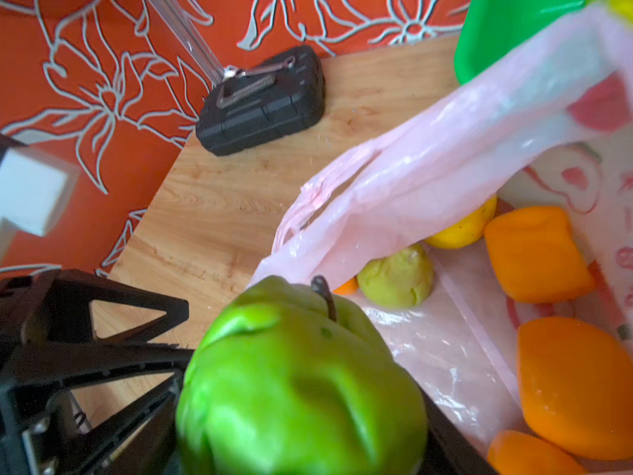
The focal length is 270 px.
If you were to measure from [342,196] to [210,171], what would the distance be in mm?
473

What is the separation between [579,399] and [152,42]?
83.1 centimetres

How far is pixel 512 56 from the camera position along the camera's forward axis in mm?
95

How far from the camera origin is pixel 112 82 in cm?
51.8

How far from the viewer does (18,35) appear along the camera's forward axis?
398 millimetres

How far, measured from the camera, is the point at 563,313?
0.232 m

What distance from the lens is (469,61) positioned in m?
0.257

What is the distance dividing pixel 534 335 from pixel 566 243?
0.210 ft

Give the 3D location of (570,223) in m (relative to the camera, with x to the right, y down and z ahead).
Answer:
(0.182, -0.010, 0.205)

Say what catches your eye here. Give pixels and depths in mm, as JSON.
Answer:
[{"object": "green fruit", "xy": [298, 382], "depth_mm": 61}]

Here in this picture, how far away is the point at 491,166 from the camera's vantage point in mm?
134

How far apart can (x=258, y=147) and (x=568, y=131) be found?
45.7 cm

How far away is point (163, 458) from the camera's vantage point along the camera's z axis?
0.063 meters

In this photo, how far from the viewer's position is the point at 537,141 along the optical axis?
121 millimetres

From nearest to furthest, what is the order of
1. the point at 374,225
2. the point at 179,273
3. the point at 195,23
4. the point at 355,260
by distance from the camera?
the point at 374,225 < the point at 355,260 < the point at 179,273 < the point at 195,23

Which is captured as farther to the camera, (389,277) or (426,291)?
(426,291)

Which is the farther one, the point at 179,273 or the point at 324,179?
the point at 179,273

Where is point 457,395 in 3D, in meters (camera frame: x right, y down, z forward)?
(0.120, 0.127, 0.243)
